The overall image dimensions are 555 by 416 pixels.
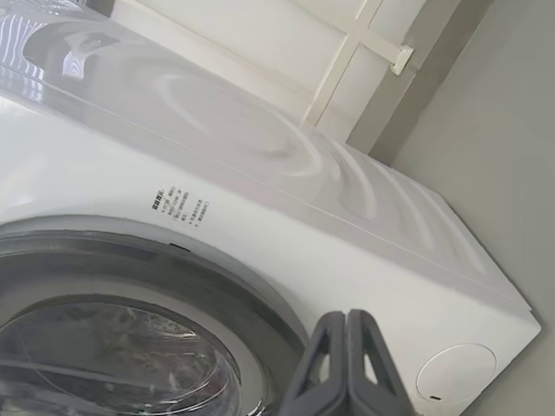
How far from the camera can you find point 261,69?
47.34 inches

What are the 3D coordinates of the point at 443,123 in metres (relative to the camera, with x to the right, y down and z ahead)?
(0.387, -0.196, 1.044)

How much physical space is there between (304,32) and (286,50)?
0.064 m

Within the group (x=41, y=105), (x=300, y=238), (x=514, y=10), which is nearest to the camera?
(x=41, y=105)

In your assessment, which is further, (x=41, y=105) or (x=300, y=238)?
(x=300, y=238)

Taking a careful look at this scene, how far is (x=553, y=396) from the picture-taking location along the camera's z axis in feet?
1.606

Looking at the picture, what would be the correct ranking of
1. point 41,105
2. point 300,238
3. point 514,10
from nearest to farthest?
point 41,105 → point 300,238 → point 514,10

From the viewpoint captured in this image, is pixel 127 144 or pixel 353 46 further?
pixel 353 46

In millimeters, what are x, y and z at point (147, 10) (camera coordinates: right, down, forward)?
(-289, -445, 1116)

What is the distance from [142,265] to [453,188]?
69.4 centimetres

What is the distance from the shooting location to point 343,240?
437 mm

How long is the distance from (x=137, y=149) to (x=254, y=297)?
15.8cm

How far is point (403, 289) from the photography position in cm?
46.5

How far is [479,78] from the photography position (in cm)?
97.9

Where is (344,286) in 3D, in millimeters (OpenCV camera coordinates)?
(68, 80, 456)

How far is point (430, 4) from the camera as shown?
3.838 feet

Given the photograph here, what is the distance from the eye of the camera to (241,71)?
3.923 feet

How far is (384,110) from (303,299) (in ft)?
2.767

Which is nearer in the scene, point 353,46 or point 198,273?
point 198,273

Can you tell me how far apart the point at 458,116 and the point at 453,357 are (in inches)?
25.40

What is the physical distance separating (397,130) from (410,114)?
0.052m

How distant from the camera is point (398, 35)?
1.206 m

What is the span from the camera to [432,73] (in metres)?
1.110
